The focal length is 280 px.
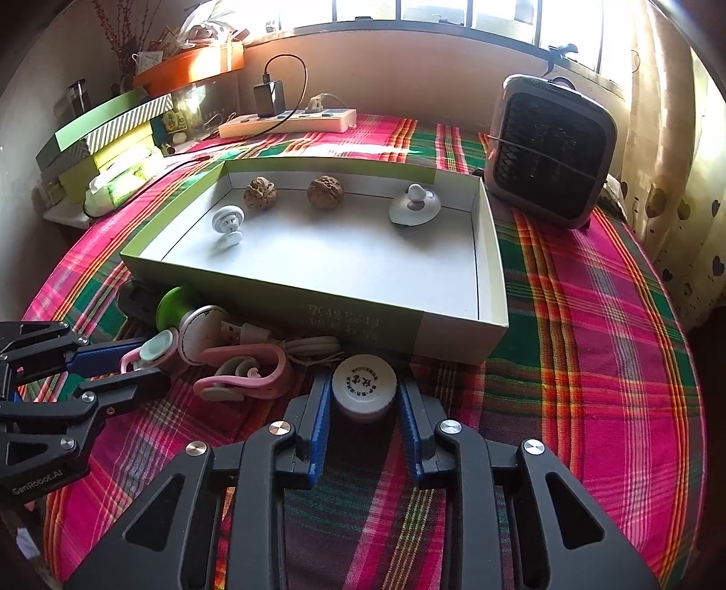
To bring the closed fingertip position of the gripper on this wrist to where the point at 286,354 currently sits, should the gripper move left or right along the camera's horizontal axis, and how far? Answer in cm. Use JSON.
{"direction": "left", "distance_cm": 3.5}

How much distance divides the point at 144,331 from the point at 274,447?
14.3 cm

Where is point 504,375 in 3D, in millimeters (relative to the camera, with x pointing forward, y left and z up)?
(127, -74, -37)

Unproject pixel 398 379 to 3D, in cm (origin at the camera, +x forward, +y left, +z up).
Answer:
(11.0, -1.5, -3.0)

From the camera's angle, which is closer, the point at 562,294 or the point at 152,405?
the point at 152,405

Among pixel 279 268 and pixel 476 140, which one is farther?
pixel 476 140

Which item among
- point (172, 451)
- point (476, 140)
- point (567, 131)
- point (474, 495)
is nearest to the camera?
point (474, 495)

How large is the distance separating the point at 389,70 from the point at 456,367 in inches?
22.57

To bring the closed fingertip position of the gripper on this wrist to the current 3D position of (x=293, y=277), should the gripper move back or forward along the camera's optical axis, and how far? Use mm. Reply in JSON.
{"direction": "forward", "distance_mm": 42}

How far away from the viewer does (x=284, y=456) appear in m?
0.07

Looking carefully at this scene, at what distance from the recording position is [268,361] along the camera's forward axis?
0.400ft

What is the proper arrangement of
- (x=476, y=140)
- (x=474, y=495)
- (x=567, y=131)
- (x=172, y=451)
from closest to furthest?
(x=474, y=495) < (x=172, y=451) < (x=567, y=131) < (x=476, y=140)

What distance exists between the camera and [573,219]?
191 mm

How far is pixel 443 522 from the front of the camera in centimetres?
8.5

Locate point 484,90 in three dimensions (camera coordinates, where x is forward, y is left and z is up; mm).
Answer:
(379, -237, 410)

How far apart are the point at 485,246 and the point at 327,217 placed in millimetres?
119

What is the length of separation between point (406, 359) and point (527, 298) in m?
0.09

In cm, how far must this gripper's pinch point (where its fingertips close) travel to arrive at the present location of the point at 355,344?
2.0

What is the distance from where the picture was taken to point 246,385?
110mm

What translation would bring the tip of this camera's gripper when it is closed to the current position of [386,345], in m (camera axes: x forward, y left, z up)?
(0.005, -0.011, 0.017)

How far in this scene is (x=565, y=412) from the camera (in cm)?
11.1

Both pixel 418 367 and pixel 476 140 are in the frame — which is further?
pixel 476 140

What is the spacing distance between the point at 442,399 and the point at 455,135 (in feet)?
1.42

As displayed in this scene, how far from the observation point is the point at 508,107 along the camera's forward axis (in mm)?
168

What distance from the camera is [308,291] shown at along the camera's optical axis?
0.12m

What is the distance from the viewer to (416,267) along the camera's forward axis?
0.571ft

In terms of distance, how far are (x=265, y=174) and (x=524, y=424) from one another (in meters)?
0.28
